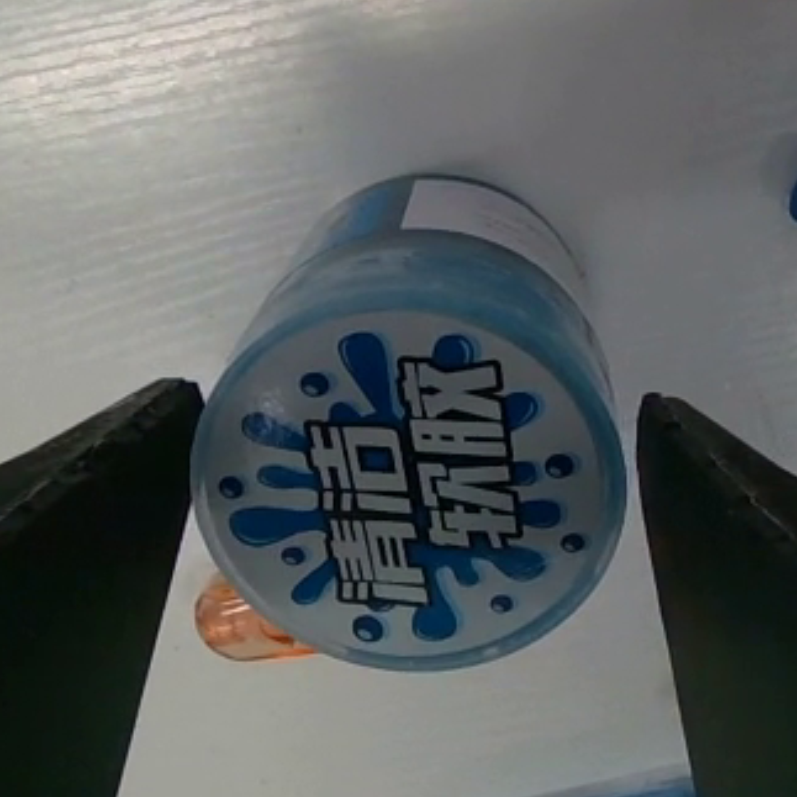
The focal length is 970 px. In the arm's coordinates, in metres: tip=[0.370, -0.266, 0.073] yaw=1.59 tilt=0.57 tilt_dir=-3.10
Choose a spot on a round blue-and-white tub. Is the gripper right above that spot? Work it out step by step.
Round blue-and-white tub: at (410, 489)
Spot straight below the gripper: (412, 411)
Gap right in the picture ≈ 0.001 m
Gap up in the picture ≈ -0.005 m
Picture right, in the arm's axes = (cos(yaw), sin(yaw)) = (cos(1.59), sin(1.59)) = (-0.019, 1.000)
Picture up, in the arm's axes = (-sin(yaw), cos(yaw)) = (-1.000, -0.019)
Move = gap right × picture right + gap up × picture up = 0.001 × (-0.019, 1.000) + (-0.005) × (-1.000, -0.019) = (0.005, 0.001) m
Target = tip + move = (0.370, -0.266) + (0.005, 0.001) = (0.375, -0.265) m
Distance to move = √(0.005² + 0.001²) = 0.005 m
Lined up (within 0.02 m)? 0.005 < 0.02, so yes
